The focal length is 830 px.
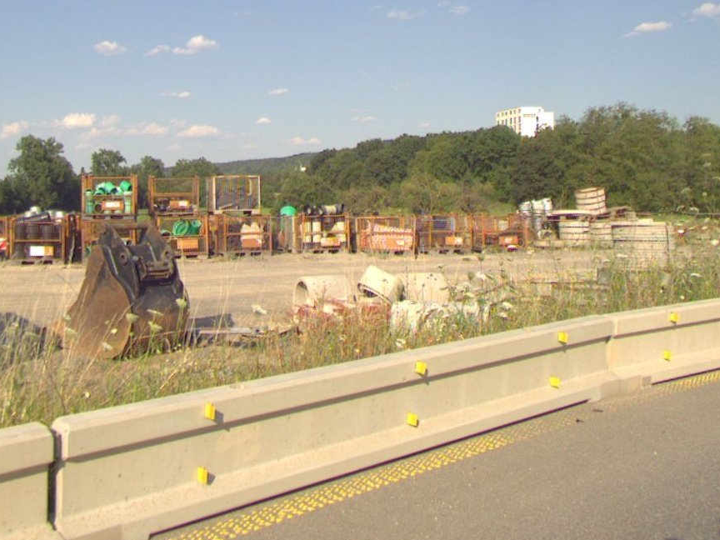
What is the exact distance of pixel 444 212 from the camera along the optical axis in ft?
78.6

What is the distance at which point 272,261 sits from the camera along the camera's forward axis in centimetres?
1822

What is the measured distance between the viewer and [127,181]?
1875cm

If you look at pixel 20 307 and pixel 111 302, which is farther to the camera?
pixel 20 307

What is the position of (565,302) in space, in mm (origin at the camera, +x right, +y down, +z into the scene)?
(1911, 276, 8290)

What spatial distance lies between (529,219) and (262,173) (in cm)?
796

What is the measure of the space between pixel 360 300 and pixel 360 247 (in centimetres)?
1261

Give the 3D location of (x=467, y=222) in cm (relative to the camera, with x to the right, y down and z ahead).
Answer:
(279, -124, 2273)

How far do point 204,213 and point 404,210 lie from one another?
6.01m

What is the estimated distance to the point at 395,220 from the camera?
22.0 metres

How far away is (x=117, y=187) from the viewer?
18.8m

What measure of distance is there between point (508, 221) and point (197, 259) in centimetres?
875

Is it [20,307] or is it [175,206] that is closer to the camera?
[20,307]

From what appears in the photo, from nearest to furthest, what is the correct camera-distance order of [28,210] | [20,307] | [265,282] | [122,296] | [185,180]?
[122,296]
[20,307]
[265,282]
[28,210]
[185,180]

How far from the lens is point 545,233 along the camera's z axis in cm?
2411

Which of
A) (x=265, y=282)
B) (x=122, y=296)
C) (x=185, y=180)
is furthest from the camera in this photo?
(x=185, y=180)

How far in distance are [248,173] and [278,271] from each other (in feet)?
18.6

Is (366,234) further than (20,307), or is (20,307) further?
(366,234)

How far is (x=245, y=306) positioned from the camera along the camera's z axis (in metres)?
11.2

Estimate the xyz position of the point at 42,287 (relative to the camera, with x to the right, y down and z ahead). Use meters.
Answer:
(-5.25, 0.31, 13.23)

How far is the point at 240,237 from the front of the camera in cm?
1995

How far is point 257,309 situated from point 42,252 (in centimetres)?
917

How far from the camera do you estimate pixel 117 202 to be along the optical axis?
723 inches
